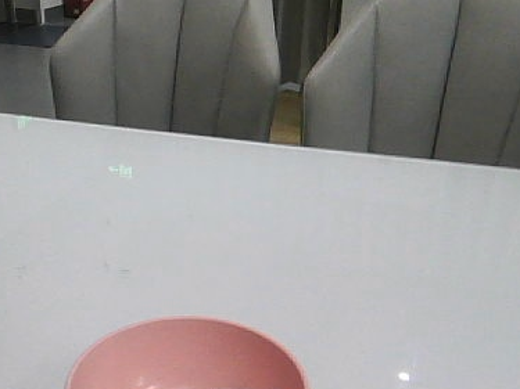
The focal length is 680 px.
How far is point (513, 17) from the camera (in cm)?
117.0
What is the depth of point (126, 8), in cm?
139.7
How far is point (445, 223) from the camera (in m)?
0.70
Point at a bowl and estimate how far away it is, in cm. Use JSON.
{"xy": [186, 359], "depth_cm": 44.0}
